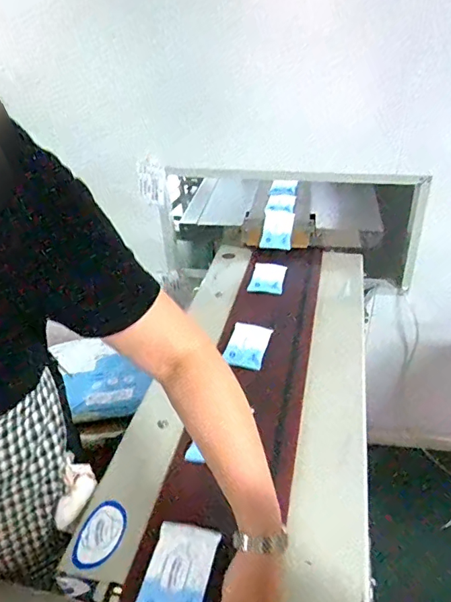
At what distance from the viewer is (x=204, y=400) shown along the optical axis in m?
0.554

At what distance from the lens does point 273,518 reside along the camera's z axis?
519 mm

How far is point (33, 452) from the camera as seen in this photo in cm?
68.3

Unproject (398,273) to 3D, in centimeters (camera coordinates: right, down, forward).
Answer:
(62.6, -10.0, 167.8)

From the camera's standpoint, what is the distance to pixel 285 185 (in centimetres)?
181.7

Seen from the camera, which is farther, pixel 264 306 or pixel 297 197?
pixel 297 197

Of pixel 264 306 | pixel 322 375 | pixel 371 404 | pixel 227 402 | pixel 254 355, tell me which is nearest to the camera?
pixel 227 402

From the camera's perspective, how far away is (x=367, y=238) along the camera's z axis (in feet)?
5.461

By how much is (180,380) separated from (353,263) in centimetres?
118.0

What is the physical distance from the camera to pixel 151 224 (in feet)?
5.446

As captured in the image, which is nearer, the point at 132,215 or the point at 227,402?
the point at 227,402

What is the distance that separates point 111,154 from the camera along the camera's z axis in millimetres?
1572

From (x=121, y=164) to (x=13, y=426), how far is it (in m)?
1.119

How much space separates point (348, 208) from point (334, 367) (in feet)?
1.788

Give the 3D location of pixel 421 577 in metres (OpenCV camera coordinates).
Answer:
(0.479, 0.676, 1.108)

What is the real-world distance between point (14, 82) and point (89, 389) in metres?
0.979

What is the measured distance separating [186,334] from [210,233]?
1122 mm

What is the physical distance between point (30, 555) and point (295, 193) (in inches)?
57.71

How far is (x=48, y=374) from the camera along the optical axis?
723 mm

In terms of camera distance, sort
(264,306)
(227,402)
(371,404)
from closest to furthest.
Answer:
(227,402) → (264,306) → (371,404)

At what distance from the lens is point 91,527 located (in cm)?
70.0

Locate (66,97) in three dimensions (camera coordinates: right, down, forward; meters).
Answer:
(-0.492, -0.632, 1.489)

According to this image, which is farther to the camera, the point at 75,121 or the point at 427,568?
the point at 75,121
